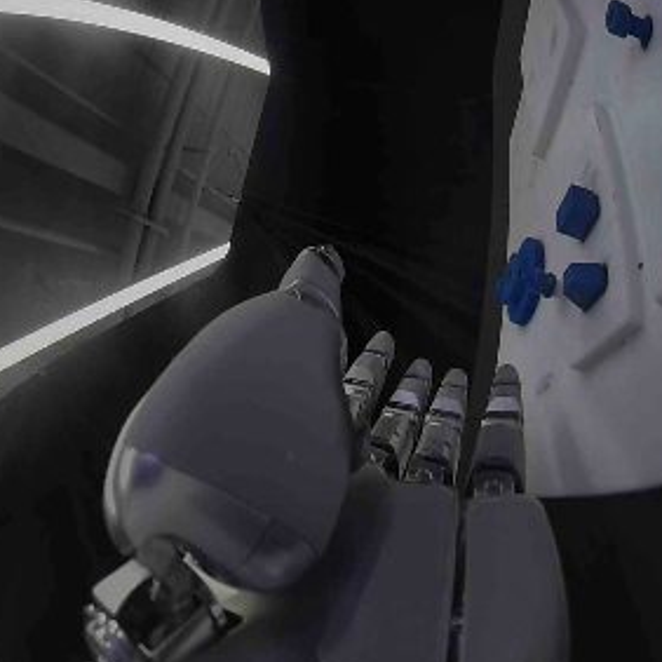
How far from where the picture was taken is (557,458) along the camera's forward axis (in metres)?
0.13

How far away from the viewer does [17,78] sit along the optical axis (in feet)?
3.73

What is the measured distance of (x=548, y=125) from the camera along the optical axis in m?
0.18

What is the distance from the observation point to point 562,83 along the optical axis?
0.16m
